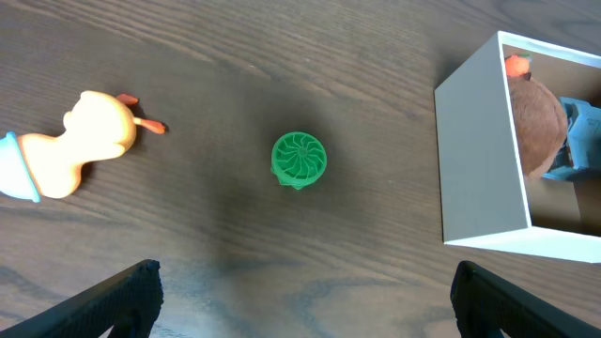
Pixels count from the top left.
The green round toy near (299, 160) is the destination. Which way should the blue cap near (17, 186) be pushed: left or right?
Right.
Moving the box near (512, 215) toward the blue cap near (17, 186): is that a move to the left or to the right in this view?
Left.
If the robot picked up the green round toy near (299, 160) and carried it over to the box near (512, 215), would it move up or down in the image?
Down.
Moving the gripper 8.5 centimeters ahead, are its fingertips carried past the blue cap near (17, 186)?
No.
